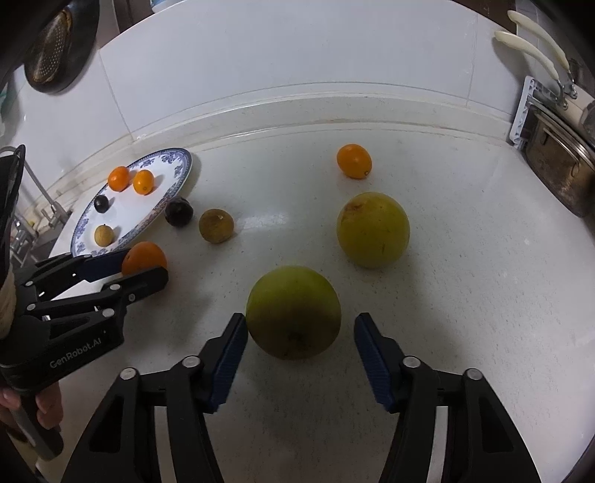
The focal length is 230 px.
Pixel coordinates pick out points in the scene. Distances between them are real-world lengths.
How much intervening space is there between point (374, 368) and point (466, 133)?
0.423 meters

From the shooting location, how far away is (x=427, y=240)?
0.165m

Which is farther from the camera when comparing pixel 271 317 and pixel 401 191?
pixel 401 191

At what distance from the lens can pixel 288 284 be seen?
10.1 cm

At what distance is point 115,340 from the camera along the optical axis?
80 mm

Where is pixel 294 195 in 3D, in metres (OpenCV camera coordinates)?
(-0.006, -0.055, 0.208)

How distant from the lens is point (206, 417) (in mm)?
105

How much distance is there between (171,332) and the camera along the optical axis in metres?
0.139

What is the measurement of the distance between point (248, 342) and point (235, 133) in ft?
0.990

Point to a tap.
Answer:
(57,212)

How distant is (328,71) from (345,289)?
297 millimetres

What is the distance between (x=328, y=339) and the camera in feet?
0.338

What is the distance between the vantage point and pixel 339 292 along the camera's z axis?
0.148 meters

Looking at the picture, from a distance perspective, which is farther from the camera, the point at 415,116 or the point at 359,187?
the point at 415,116

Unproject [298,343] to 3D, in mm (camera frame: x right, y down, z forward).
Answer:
(-1, 41, 100)

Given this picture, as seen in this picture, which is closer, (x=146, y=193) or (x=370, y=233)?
(x=370, y=233)

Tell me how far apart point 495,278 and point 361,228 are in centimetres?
13.1

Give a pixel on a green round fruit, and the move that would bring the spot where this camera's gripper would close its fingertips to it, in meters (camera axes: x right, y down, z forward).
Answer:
[294, 310], offset (-0.004, -0.012, -0.033)

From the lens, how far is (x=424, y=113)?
0.905ft

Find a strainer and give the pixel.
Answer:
[50,48]
